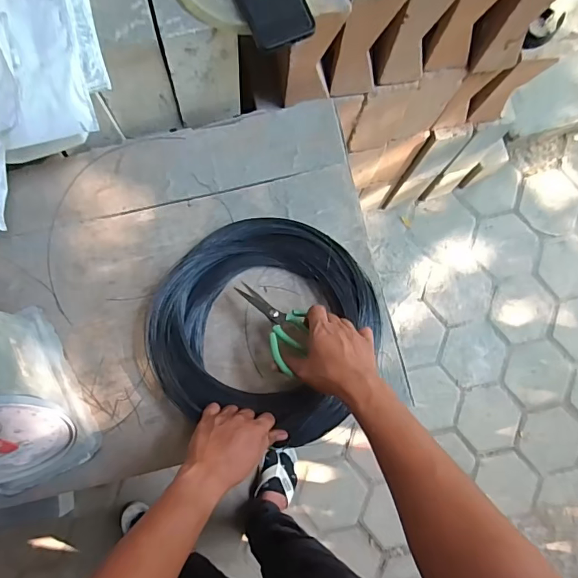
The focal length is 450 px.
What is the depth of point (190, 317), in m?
0.643
